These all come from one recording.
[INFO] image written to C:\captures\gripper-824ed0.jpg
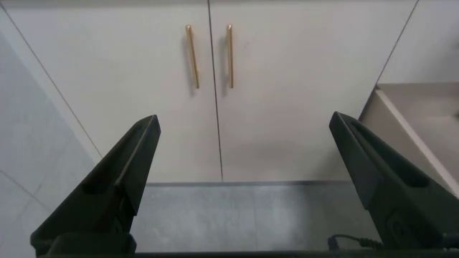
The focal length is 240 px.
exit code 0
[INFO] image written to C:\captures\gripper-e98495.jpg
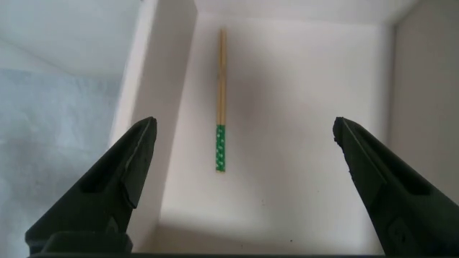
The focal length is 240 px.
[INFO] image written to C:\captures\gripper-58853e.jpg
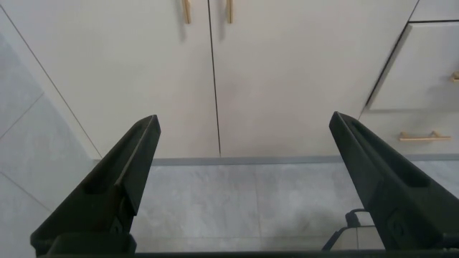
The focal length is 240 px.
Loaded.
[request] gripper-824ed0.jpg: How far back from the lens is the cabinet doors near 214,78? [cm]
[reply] 56.1 cm
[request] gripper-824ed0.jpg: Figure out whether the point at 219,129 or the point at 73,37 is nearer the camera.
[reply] the point at 73,37
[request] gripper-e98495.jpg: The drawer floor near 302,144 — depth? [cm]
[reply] 36.0 cm
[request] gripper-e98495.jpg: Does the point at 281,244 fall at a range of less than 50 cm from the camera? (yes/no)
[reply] yes
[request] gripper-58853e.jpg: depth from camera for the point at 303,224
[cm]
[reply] 71.3 cm
